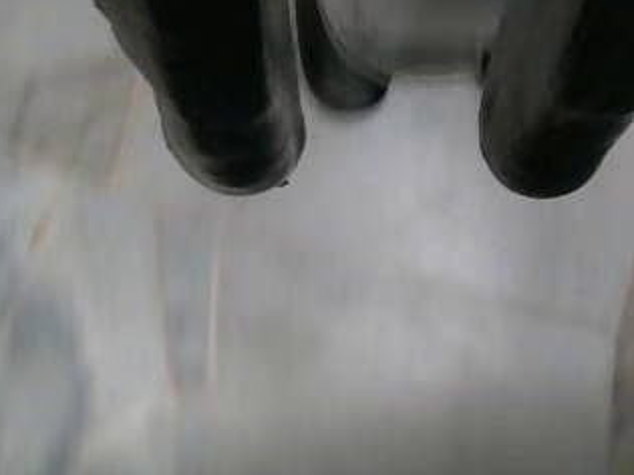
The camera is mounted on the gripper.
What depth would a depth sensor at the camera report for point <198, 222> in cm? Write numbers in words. Fifty-nine centimetres.
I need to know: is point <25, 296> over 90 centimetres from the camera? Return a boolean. False
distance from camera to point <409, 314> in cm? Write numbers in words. Sixty-one centimetres.
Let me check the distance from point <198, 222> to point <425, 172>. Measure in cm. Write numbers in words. Seventeen centimetres.
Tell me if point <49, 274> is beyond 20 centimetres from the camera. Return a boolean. True
